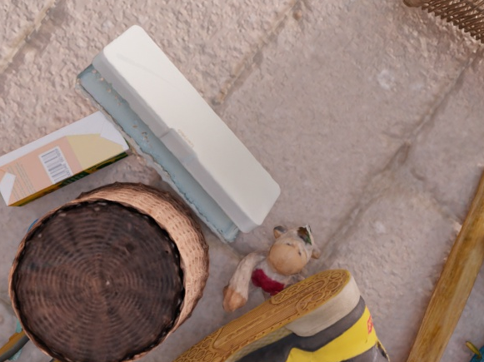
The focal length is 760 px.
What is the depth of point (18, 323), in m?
0.699
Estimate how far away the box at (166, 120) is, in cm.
67.1
